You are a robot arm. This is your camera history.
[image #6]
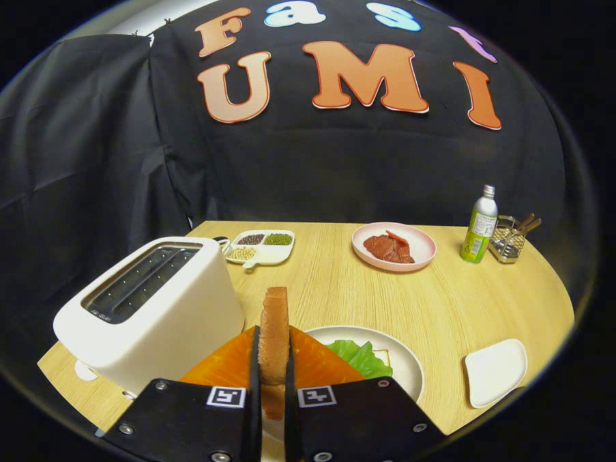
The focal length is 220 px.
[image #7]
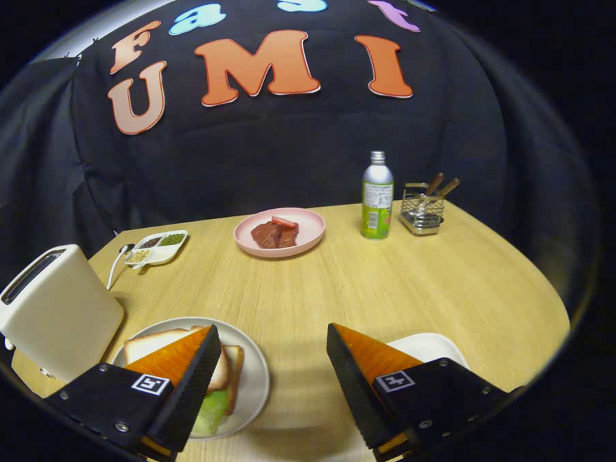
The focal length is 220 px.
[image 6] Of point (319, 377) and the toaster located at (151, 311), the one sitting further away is the toaster located at (151, 311).
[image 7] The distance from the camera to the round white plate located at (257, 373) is 18.6 centimetres.
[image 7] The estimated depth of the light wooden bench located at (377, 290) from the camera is 33.2 centimetres.
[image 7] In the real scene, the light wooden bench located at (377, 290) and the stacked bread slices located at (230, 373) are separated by 25.0 centimetres, point to point.
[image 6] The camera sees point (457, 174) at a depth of 61.3 centimetres.
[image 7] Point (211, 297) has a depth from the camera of 33.4 centimetres.
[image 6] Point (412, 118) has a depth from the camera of 56.7 centimetres.
